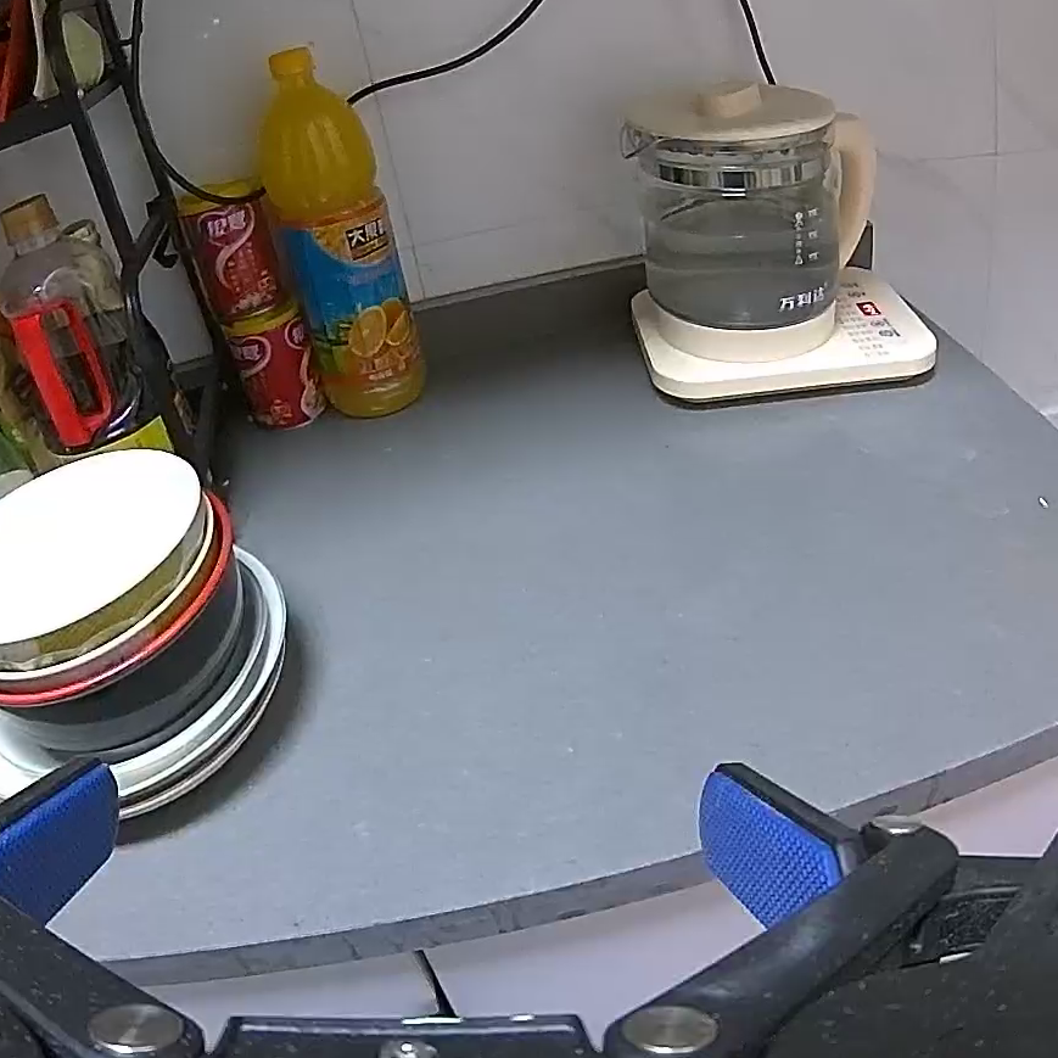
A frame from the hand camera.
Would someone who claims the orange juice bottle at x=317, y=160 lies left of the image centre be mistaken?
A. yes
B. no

B

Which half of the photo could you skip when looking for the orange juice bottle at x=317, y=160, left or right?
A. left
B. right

B

